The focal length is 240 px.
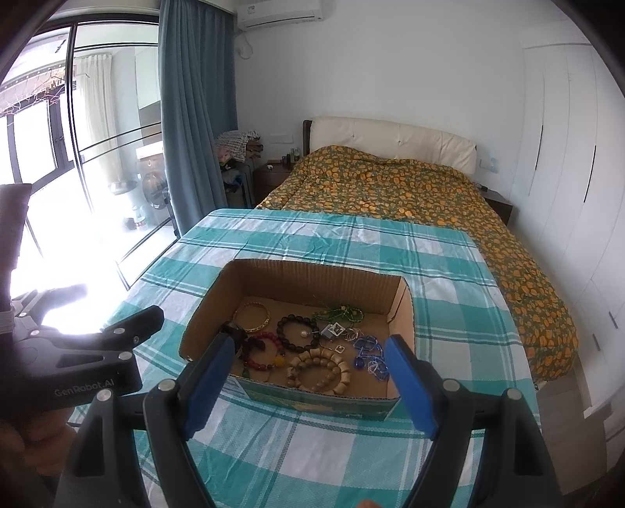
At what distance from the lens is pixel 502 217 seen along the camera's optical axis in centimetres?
177.3

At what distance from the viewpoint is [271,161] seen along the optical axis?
94.62 inches

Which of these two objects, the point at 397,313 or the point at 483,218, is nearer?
the point at 397,313

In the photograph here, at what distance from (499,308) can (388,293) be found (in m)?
0.279

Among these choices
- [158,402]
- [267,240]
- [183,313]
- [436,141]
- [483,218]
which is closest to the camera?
[158,402]

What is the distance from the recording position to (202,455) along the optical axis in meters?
0.218

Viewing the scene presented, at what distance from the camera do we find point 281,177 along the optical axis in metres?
2.303

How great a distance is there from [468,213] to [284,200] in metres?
1.296

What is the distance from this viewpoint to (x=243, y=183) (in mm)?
2186

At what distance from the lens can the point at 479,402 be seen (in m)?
0.067

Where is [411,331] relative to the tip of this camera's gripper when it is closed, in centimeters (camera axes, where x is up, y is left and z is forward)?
(-4.0, -13.0, 14.7)

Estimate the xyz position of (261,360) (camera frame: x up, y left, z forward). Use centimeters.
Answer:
(-13.4, 7.0, 33.7)

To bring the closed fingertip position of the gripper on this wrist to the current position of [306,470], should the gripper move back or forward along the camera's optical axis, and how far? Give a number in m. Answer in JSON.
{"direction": "forward", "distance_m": 0.083}

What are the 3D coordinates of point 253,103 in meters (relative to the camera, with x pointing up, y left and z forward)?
(1.766, 0.576, 2.046)

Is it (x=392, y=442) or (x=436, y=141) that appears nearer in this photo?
(x=392, y=442)

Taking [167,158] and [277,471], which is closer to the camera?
[277,471]

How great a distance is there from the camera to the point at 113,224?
212.6 centimetres

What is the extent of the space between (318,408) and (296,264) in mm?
214

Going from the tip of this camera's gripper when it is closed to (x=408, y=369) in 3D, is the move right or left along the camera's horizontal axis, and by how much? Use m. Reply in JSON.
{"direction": "right", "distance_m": 0.044}

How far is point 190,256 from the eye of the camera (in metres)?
0.568

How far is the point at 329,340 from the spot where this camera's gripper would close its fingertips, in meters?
0.242

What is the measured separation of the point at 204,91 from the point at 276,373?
213.9 cm

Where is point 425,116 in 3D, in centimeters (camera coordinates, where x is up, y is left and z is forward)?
(146.1, -111.9, 173.4)

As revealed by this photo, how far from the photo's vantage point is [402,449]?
222 millimetres

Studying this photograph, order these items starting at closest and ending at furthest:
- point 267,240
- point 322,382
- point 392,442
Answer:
point 392,442
point 322,382
point 267,240

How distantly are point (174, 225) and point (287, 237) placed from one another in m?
1.667

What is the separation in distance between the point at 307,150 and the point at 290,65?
3.139 ft
